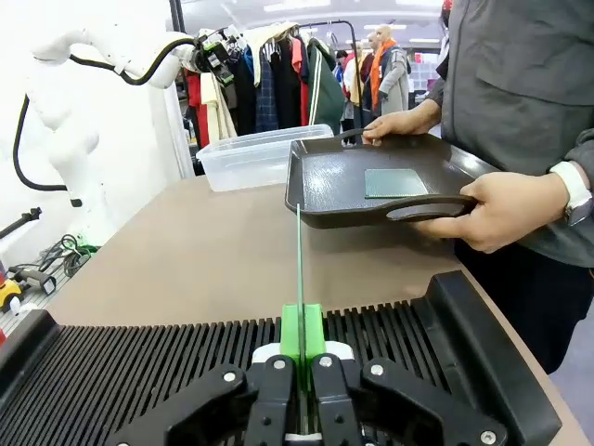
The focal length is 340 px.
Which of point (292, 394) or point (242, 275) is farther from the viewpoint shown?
point (242, 275)

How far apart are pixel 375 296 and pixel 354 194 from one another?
16.9 cm

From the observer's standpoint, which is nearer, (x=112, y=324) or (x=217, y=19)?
(x=112, y=324)

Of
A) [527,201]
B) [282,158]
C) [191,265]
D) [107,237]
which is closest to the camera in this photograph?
[527,201]

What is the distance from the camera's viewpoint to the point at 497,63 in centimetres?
35.4

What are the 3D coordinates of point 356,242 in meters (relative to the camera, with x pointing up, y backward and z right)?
(-0.014, -0.451, 0.080)

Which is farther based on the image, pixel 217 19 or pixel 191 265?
pixel 217 19

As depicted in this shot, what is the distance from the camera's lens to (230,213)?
2.115 ft

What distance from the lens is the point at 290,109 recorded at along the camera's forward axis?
1867 mm

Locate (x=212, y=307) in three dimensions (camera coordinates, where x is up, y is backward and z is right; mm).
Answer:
(-83, -357, -95)

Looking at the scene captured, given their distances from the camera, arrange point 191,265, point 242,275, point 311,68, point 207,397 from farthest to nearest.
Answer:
point 311,68
point 191,265
point 242,275
point 207,397

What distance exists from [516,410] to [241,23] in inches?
253.85

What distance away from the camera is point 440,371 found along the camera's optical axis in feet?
0.711

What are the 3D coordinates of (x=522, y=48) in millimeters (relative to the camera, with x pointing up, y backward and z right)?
(232, -311, 287)

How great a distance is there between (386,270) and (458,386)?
188mm

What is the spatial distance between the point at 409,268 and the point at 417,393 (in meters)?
0.294

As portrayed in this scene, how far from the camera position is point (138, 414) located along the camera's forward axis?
209 mm

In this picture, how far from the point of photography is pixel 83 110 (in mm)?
821

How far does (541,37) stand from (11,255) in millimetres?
1520

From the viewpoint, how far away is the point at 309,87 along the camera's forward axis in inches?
70.48

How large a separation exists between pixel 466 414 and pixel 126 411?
24.4 cm

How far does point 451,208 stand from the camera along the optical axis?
33.0 centimetres

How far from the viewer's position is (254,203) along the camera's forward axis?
0.671 metres
